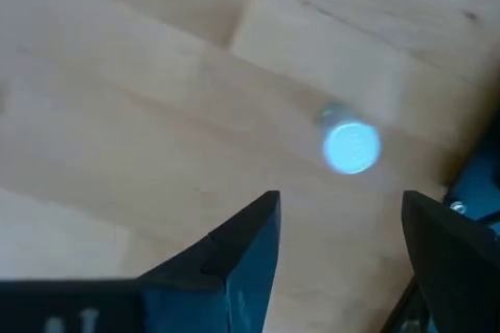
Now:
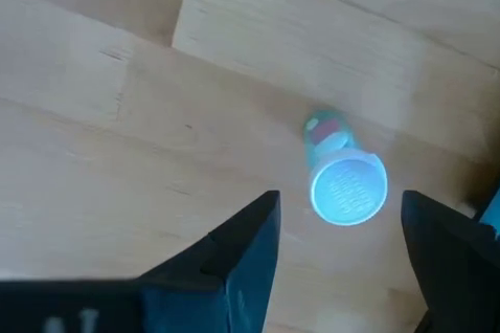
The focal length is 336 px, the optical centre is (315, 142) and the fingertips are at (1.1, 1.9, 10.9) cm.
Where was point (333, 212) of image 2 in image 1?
[342, 159]
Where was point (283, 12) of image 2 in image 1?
[311, 31]
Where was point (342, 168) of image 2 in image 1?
[350, 130]
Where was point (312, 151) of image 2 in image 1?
[326, 131]
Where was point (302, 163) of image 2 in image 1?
[316, 141]
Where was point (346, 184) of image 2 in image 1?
[352, 140]
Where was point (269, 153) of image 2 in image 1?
[292, 133]
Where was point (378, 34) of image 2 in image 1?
[377, 51]
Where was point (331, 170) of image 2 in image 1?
[342, 131]
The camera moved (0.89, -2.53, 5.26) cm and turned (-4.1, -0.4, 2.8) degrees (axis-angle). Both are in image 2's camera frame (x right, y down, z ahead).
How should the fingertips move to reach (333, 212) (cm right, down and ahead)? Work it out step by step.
In image 1: (342, 159)
Lens distortion: small
Without the rotation = (342, 159) rotated by (4.1, 0.4, -2.8) degrees = (345, 134)
Disparity in y = 134 − 212 = -78 px
Pixels from centre = 134 − 142 = -8 px
Depth = (focal length × move down − pixels from centre × move ahead) / disparity = (336 × (-2.53) − (-8) × 5.26) / (-78) = (-850.08 − (-42.08)) / (-78) = -808 / (-78) = 10.4 cm
Right of the camera = (x − centre x) × depth / focal length = (333 − 315) × 10.4 / 336 = 0.6 cm
Down from the camera = (y − centre y) × depth / focal length = (212 − 142) × 10.4 / 336 = 2.2 cm
Offset = (right, down, depth) − fingertips = (0.6, 2.2, 10.4) − (1.1, 1.9, 10.9) = (-0.5, 0.3, -0.5) cm
Between the fingers? yes
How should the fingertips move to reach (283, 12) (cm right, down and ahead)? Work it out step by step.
In image 1: (311, 31)
Lens distortion: small
Without the rotation = (311, 31) rotated by (4.1, 0.4, -2.8) degrees = (307, 4)
Disparity in x = 307 − 283 = 24 px
Pixels from centre = 307 − 315 = -8 px
Depth = (focal length × move right − pixels from centre × move ahead) / disparity = (336 × 0.89 − (-8) × 5.26) / 24 = (299.04 − (-42.08)) / 24 = 341.12 / 24 = 14.2 cm
Right of the camera = (x − centre x) × depth / focal length = (283 − 315) × 14.2 / 336 = -1.4 cm
Down from the camera = (y − centre y) × depth / focal length = (12 − 142) × 14.2 / 336 = -5.5 cm
Offset = (right, down, depth) − fingertips = (-1.4, -5.5, 14.2) − (1.1, 1.9, 10.9) = (-2.5, -7.4, 3.3) cm
Between the fingers? no
